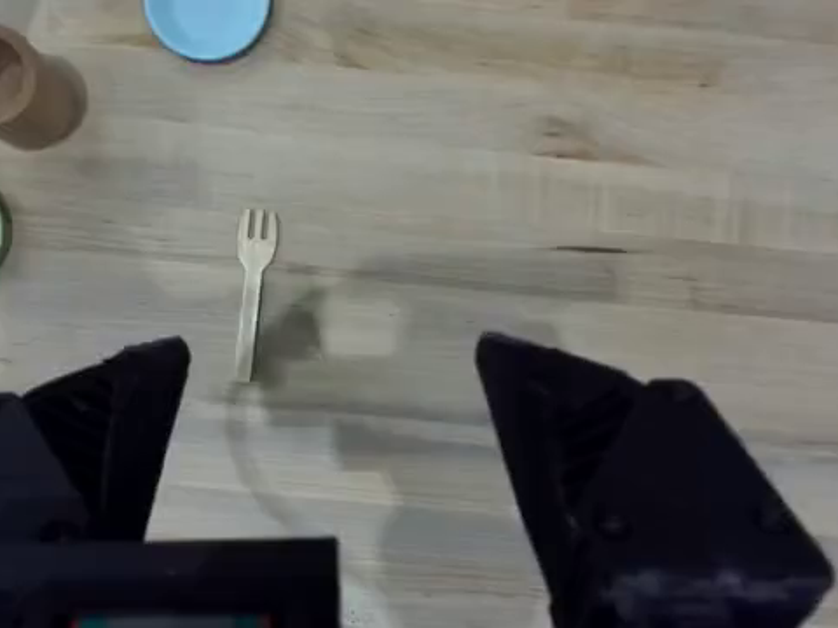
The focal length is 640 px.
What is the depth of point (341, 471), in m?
0.414
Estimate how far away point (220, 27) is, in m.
0.409
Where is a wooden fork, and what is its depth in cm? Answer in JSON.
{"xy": [254, 299], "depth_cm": 41.1}
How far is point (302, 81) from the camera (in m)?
0.414
